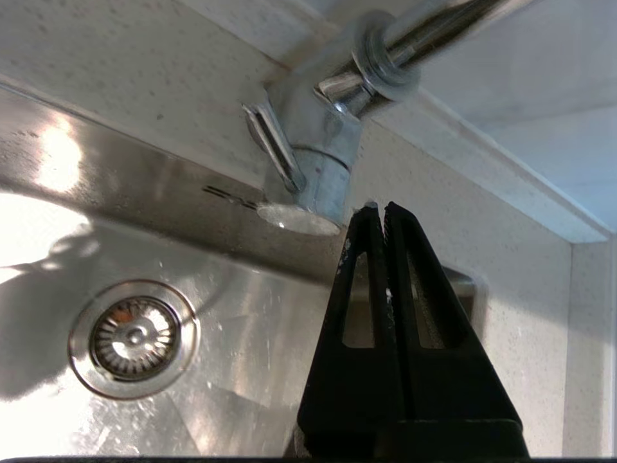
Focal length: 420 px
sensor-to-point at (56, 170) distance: 33 centimeters.
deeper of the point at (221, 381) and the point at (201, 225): The point at (221, 381).
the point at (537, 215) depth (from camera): 46 centimeters.
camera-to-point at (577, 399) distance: 45 centimeters.
